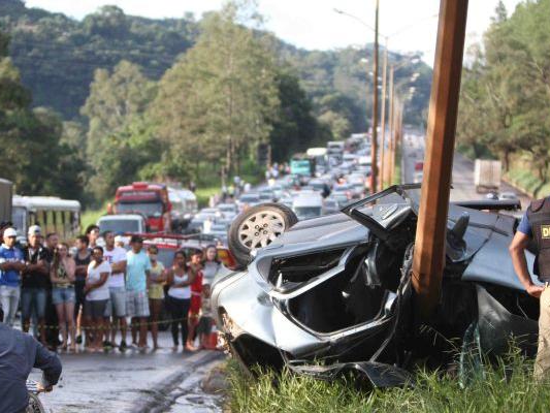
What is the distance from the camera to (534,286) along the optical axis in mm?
8990

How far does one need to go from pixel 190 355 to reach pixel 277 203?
5.27 meters

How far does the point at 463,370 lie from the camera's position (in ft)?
29.8

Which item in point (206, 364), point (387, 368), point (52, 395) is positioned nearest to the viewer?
point (387, 368)

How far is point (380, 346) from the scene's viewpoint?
986 centimetres

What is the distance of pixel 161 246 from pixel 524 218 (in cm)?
1725

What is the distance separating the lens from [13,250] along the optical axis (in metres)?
17.6

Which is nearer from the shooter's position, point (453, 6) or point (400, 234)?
point (453, 6)

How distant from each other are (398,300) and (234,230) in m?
3.81

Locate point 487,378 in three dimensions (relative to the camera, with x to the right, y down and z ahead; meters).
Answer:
(1.43, 1.16, 8.62)

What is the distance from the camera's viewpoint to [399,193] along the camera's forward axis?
35.2 ft

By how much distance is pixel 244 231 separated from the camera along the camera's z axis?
43.6 feet

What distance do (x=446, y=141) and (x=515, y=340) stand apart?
150 cm

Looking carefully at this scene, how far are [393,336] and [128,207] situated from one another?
41.2 m

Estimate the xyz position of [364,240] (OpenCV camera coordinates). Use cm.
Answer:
(73, 27, 1034)

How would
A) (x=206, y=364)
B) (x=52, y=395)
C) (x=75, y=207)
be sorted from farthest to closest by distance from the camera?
(x=75, y=207) → (x=206, y=364) → (x=52, y=395)

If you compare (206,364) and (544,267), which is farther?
(206,364)

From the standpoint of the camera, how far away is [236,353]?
10800 millimetres

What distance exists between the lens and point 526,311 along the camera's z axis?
32.9ft

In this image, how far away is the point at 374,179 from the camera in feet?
160

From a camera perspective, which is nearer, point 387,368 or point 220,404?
point 387,368

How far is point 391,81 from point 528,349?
71059 millimetres

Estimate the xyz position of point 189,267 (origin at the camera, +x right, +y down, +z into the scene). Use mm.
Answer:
(-1378, 989, 20449)
